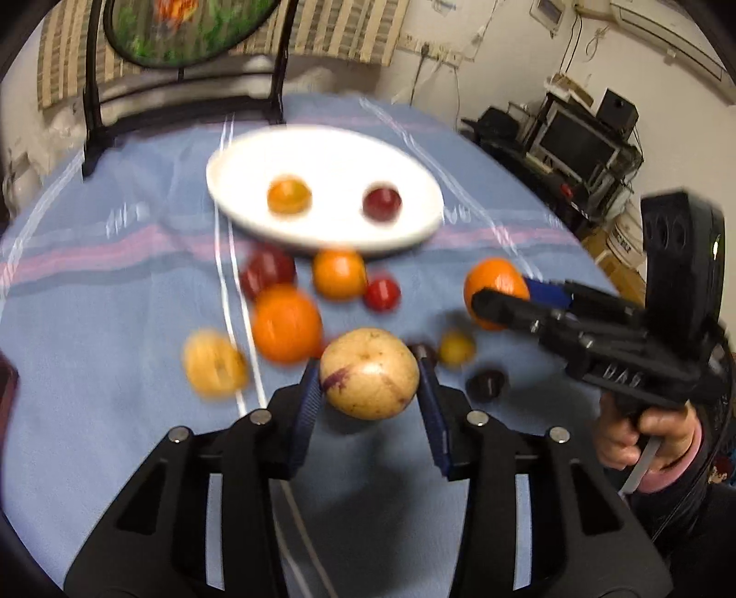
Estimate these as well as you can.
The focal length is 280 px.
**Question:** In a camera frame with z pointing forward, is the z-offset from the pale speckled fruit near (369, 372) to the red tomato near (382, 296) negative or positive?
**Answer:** Positive

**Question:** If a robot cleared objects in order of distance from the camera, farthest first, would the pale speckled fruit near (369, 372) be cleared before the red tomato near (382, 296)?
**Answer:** No

